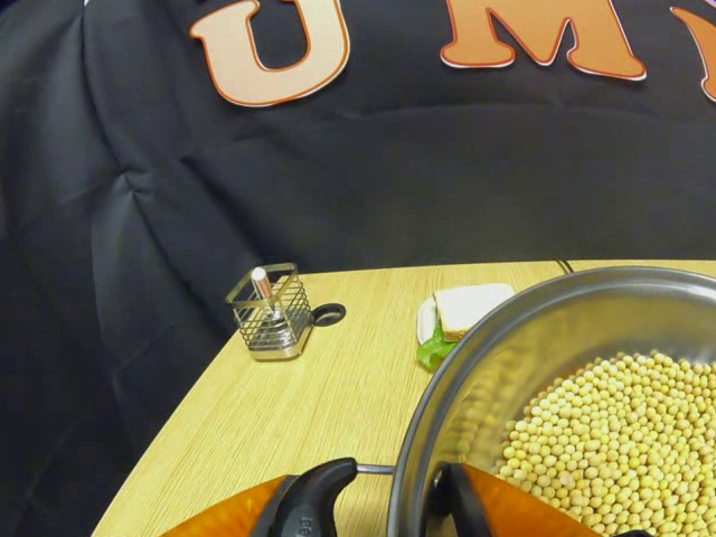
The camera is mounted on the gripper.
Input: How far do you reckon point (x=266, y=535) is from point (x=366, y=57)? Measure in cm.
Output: 62.3
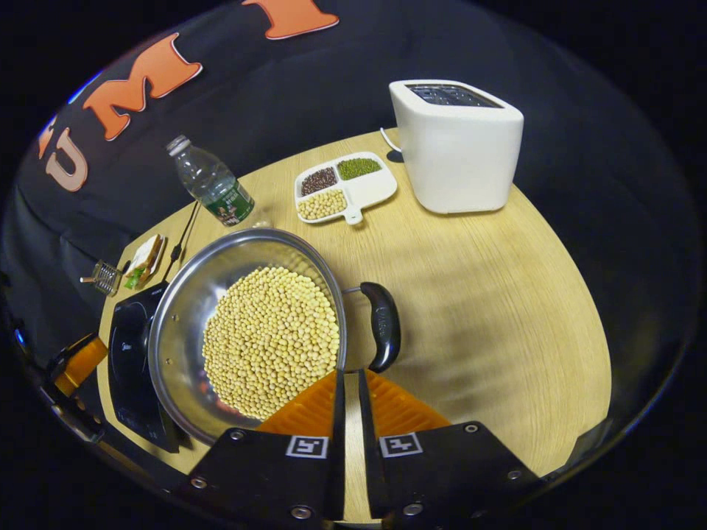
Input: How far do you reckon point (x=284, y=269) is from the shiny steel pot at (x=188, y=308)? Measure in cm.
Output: 14.3
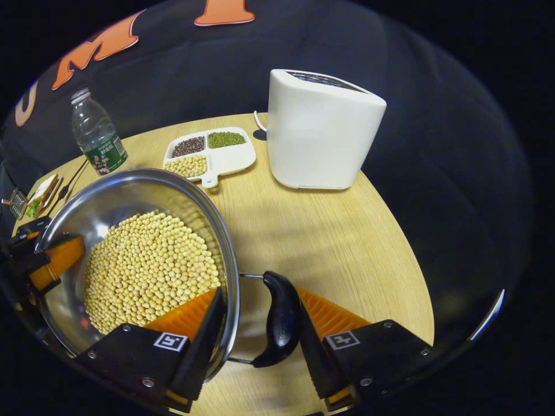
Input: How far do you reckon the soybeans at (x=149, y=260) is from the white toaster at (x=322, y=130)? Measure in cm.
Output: 22.0
